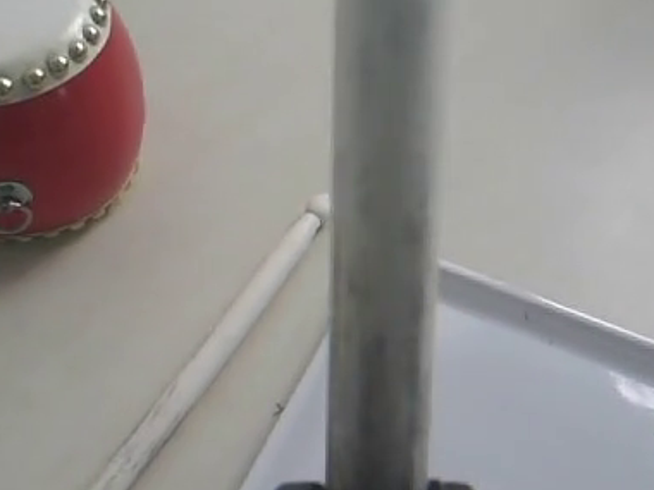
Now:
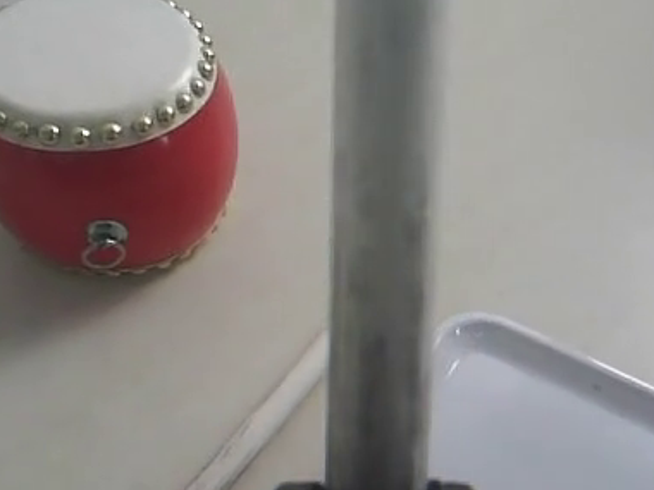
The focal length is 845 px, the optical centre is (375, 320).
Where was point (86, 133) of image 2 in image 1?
out of view
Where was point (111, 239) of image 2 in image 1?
[14, 202]
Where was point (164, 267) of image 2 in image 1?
[77, 228]
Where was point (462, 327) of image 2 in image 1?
hidden
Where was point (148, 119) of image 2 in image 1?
[40, 71]
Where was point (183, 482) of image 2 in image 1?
[112, 446]
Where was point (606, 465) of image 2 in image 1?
[539, 394]
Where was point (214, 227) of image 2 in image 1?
[127, 184]
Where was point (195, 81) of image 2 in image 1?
[87, 28]
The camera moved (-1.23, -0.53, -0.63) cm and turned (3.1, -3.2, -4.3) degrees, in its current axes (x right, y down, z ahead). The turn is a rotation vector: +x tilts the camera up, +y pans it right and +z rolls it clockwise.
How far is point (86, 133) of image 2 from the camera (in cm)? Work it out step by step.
Match in image 1: out of view, so can't triangulate
Depth ≈ 38.2 cm
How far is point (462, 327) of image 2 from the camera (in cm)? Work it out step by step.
Match in image 1: hidden, so can't triangulate
Depth ≈ 45.1 cm
